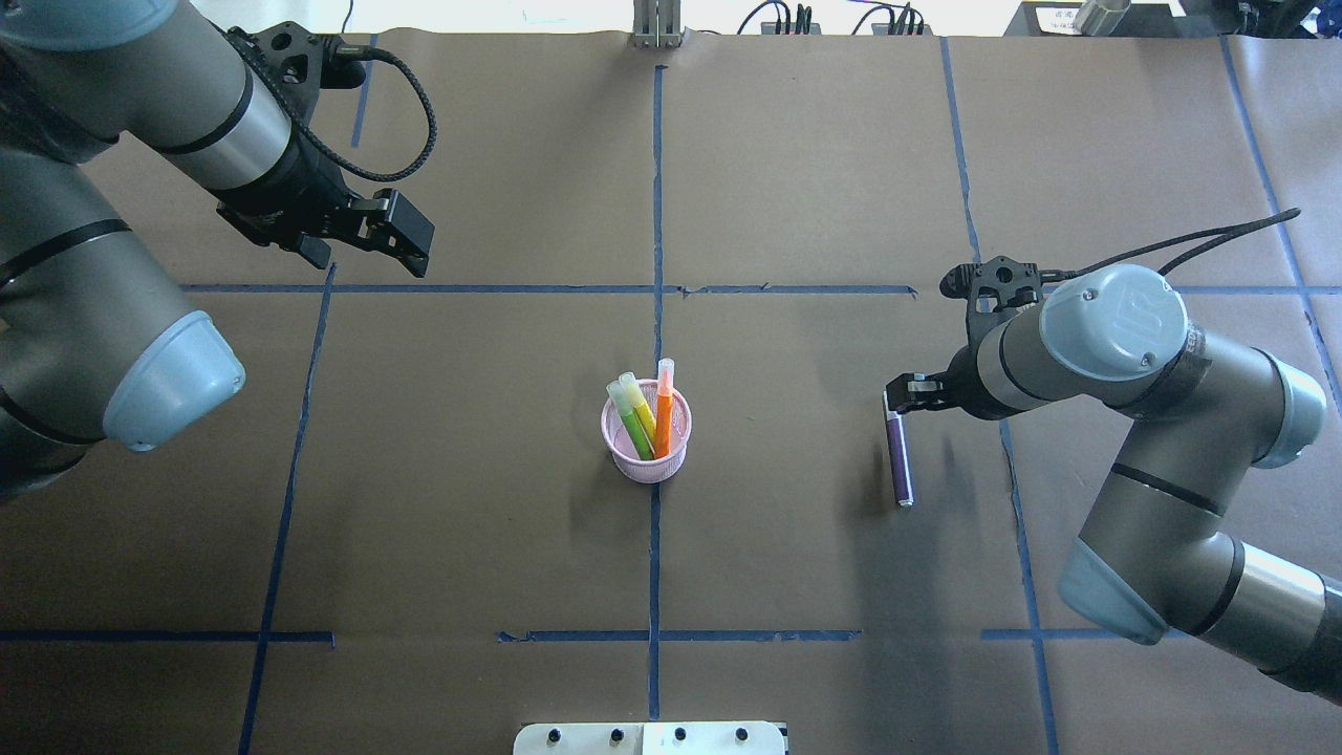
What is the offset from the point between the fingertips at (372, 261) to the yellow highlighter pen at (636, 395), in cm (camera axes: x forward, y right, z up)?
11.3, 22.4, -11.9
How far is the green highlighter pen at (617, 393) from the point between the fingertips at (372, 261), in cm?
25.5
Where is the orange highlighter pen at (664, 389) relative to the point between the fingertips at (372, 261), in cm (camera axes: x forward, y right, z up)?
10.4, 25.2, -11.3
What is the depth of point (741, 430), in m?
0.832
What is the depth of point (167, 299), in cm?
39.9
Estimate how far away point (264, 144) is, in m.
0.446
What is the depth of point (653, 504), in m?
0.803
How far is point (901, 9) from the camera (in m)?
1.131
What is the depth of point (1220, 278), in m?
0.904
